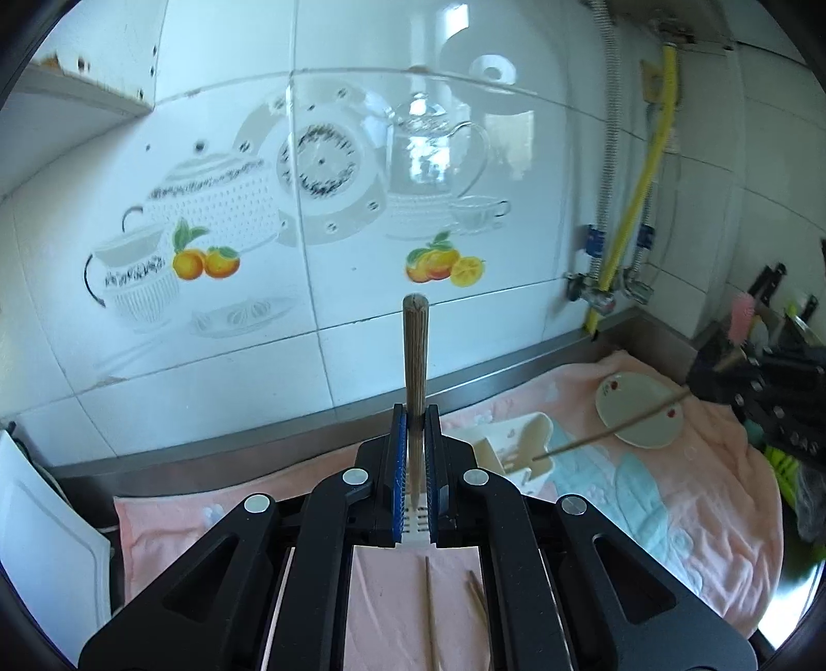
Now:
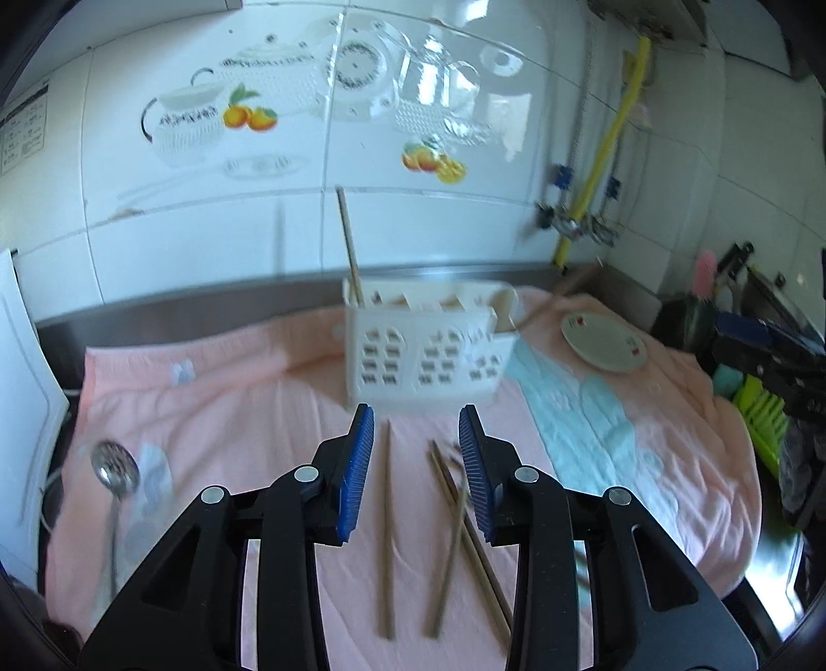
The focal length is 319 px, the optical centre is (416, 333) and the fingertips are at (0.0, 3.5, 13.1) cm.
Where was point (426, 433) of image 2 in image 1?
[464, 563]
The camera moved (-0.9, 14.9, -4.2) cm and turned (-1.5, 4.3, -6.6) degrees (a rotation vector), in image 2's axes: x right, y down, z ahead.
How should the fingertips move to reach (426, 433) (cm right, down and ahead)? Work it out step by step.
In image 1: (464, 563)
Lens distortion: too large to triangulate
Depth ~ 35.0 cm
Right of the camera ~ 1.2 cm
Down from the camera ~ 11.3 cm
Offset = (right, down, depth) - fingertips = (1.2, 11.3, 35.0) - (0.0, 3.5, 13.1) = (1.2, 7.8, 21.9) cm
Between the fingers? no
